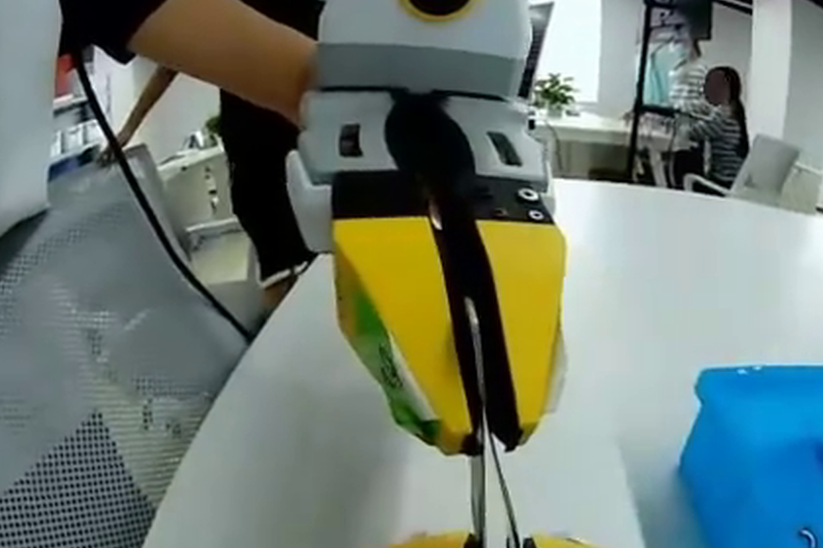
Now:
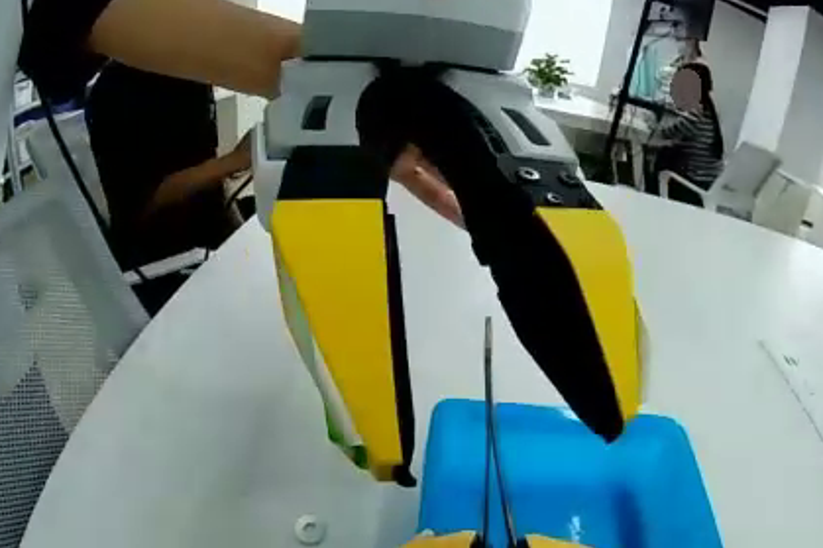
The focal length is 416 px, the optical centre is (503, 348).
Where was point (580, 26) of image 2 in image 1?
[575, 43]
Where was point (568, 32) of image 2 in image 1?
[564, 50]
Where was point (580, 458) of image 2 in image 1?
[794, 417]
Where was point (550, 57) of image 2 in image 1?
[554, 77]
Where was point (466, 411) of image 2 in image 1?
[723, 379]
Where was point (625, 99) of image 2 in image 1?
[641, 108]
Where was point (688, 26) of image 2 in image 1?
[690, 28]
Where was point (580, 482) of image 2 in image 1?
[790, 442]
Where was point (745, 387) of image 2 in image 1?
out of view
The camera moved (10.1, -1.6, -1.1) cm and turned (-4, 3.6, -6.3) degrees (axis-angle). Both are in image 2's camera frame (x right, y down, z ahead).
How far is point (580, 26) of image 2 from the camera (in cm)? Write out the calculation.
In image 1: (575, 43)
Lens distortion: too large to triangulate
Depth ≈ 311.4 cm
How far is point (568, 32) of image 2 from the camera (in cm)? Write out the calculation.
In image 1: (564, 50)
Lens distortion: too large to triangulate
Depth ≈ 315.4 cm
